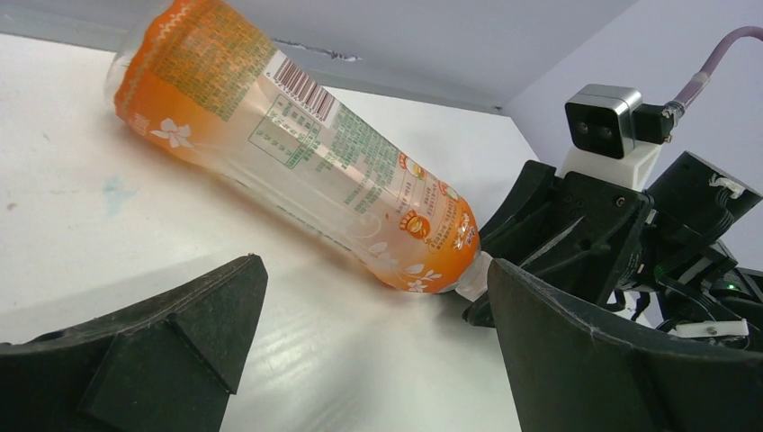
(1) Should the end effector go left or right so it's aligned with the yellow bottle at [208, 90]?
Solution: Left.
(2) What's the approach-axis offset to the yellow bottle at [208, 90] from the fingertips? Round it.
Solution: 0.05 meters.
